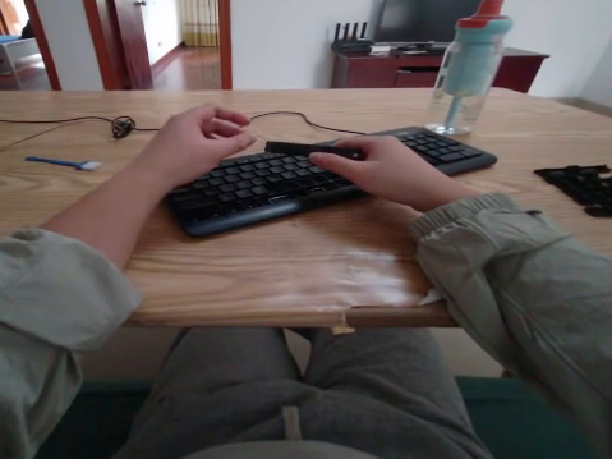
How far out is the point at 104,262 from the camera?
24.2cm

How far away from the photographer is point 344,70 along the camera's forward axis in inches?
88.49

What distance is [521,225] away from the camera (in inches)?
12.06

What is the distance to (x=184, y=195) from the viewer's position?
15.34 inches

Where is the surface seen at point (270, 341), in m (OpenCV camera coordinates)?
(-0.062, 0.224, 0.667)

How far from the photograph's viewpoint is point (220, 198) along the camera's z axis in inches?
15.47

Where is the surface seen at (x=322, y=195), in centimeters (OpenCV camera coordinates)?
(1.5, -5.0, 43.7)

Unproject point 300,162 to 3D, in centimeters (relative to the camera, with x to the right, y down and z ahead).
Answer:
(-0.8, -10.6, 46.8)

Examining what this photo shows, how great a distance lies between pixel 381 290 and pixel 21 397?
0.247 m

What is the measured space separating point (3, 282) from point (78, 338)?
0.065 m

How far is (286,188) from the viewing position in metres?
0.427

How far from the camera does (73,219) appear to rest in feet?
0.900

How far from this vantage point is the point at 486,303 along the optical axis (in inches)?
12.13

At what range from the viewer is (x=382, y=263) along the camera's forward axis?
1.182 ft
